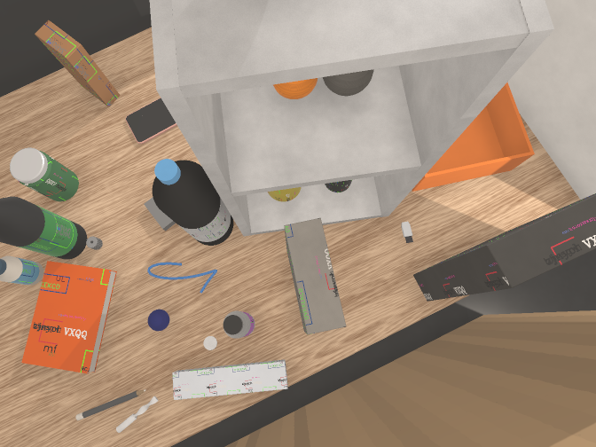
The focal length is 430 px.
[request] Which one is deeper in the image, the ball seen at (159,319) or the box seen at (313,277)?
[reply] the ball
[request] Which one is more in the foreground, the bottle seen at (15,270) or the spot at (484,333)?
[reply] the bottle seen at (15,270)
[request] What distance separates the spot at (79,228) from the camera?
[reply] ~811 mm
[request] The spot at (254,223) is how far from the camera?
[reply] ~825 mm
